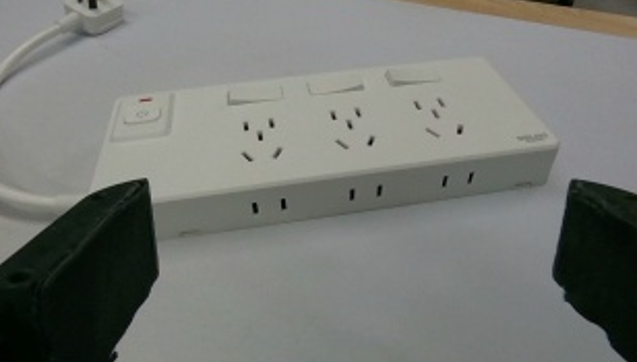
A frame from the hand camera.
Question: Give me the range from the camera to the strip at pixel x=331, y=137. Give it in centimeters.
Answer: Around 21.2 cm.

Question: How far is the strip at pixel x=331, y=137 to the point at x=422, y=245 in centimeters?
Answer: Around 6.4 cm.

Question: The point at x=396, y=52 vs the point at x=1, y=197: is the first one nearer the camera?
Answer: Nope.

Question: the depth at the point at x=81, y=42 in centimeters?
Answer: Around 34.5 cm.

Question: Next, the distance between the point at x=81, y=42 and the point at x=1, y=197. Give it in centimeters.
Answer: Around 18.3 cm.

Question: Find the depth of the point at x=422, y=245. Give it in centimeters.
Answer: Around 19.5 cm.

